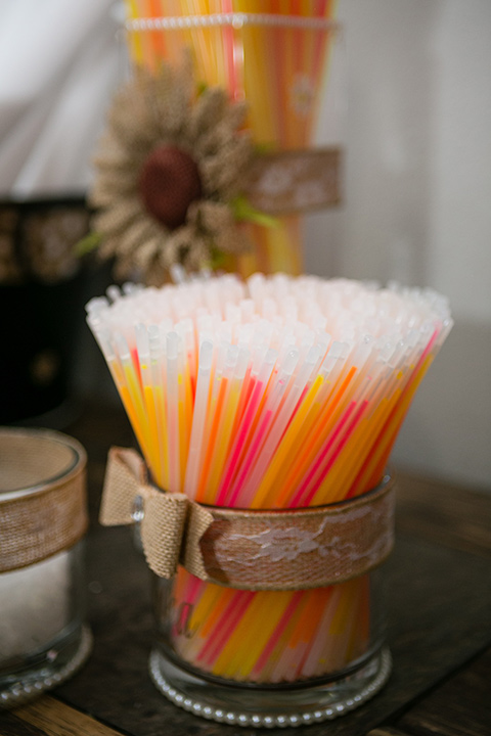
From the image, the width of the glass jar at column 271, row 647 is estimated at 3 in.
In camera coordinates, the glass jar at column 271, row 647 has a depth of 18 in.
